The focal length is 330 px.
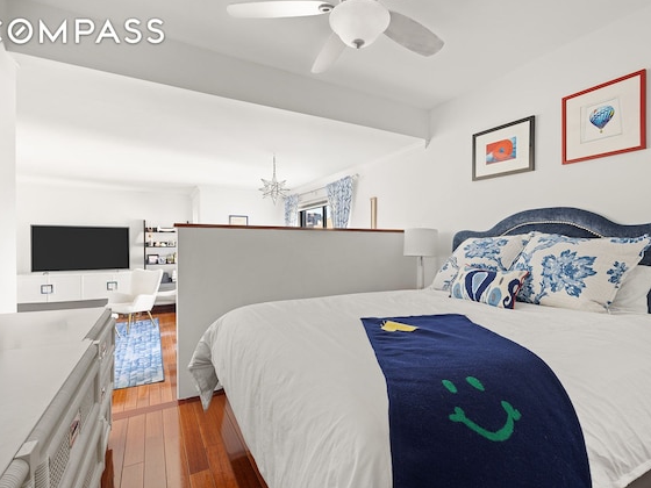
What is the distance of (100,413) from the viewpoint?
137 centimetres

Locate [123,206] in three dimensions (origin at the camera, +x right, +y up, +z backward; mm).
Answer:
(-3841, 719, -6300)

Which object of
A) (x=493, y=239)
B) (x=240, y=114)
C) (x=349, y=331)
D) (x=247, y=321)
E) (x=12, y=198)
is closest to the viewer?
(x=349, y=331)

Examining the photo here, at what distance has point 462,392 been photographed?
837 millimetres

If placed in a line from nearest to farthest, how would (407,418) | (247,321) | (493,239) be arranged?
(407,418)
(247,321)
(493,239)

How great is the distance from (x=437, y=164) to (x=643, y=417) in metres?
2.80

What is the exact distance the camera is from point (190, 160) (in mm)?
4650

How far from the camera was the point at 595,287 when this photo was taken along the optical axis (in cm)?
168

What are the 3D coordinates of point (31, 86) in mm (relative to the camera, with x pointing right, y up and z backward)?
(-2232, 1199, -2525)

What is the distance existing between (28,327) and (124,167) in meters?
4.34

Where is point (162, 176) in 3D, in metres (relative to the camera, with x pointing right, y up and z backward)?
(-2.70, 1.12, -5.46)

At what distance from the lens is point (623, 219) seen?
2.05m

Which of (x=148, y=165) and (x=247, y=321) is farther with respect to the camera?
(x=148, y=165)

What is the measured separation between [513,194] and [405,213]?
4.40ft

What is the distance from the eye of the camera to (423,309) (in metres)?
1.82

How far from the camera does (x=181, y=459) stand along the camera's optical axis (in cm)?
172

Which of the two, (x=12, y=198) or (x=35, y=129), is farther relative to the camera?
(x=35, y=129)

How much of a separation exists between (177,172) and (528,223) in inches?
193

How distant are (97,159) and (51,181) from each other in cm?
195

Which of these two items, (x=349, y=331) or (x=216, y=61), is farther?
(x=216, y=61)

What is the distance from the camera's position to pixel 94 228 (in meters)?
5.98

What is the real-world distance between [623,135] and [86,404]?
10.2 ft

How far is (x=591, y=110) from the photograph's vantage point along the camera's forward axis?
219cm
